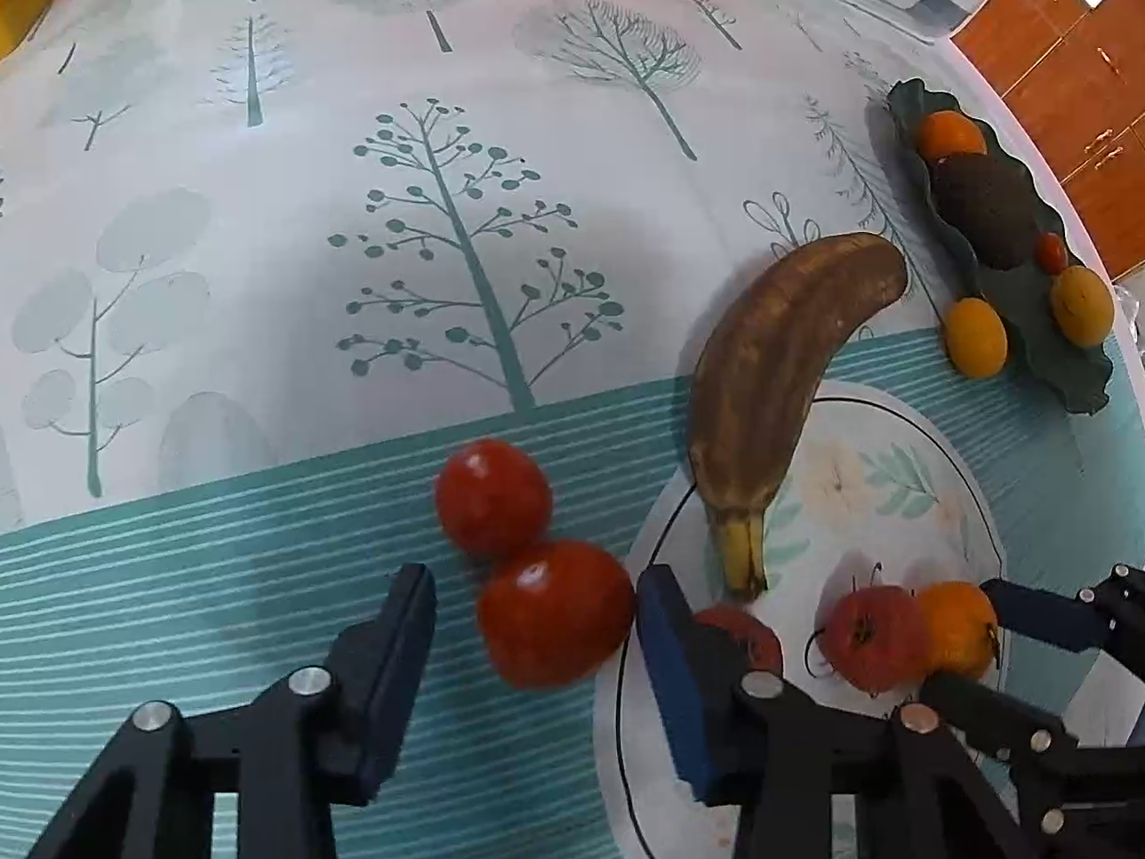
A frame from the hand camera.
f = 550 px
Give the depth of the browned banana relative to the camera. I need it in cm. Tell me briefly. Close to 13.3 cm.
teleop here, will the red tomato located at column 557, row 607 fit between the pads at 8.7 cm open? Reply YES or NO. YES
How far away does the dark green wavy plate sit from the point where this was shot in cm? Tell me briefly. I'd say 21.9 cm.
